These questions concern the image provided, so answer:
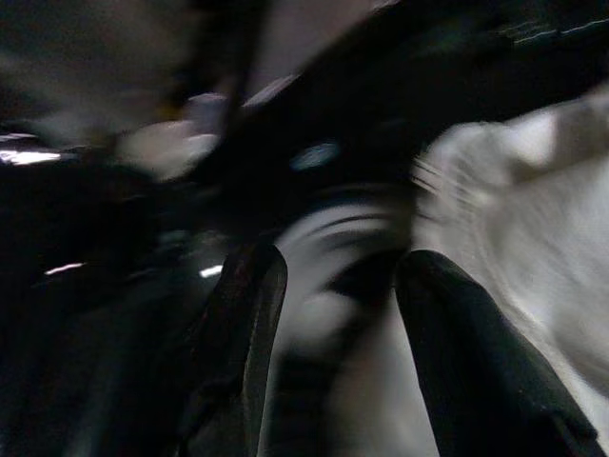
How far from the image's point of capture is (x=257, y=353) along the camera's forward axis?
0.217ft

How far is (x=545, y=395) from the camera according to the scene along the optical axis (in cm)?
5.8

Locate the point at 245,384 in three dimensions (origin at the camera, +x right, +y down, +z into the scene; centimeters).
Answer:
(-1.0, 2.4, 6.0)

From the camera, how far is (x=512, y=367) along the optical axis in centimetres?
6.1

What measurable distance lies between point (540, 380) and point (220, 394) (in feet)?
0.16

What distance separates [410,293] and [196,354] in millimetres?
55

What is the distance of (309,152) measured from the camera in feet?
1.32

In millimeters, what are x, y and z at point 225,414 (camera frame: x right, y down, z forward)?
(-12, 27, 57)

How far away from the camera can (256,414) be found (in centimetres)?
6.3

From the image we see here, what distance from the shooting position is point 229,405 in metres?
0.06

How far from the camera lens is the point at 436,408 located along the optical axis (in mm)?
77

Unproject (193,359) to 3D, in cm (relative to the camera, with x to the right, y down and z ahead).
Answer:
(-1.8, 2.0, 6.1)

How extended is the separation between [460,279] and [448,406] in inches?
1.01

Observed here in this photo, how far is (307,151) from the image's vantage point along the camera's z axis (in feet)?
1.32

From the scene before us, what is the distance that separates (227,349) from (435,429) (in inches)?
1.93

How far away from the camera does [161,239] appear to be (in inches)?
14.36
